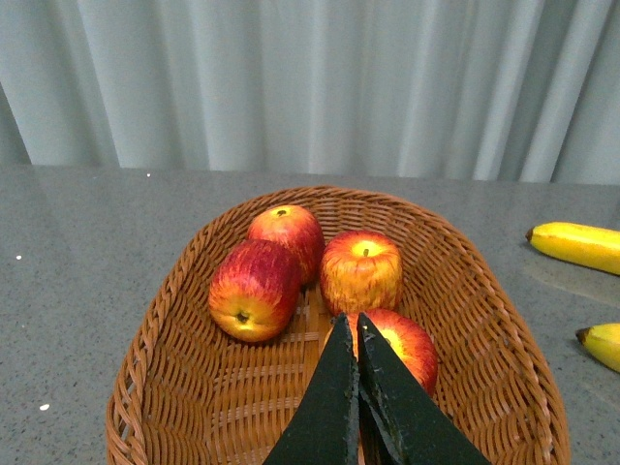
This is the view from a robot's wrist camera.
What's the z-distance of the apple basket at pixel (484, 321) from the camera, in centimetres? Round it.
Estimated at 26 centimetres.
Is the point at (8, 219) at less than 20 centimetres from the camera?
nope
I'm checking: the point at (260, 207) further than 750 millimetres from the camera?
nope
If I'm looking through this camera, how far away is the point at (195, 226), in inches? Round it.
Estimated at 19 inches.
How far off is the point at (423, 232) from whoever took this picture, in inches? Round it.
Roughly 14 inches.
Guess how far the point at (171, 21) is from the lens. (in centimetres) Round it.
That's 54 centimetres.
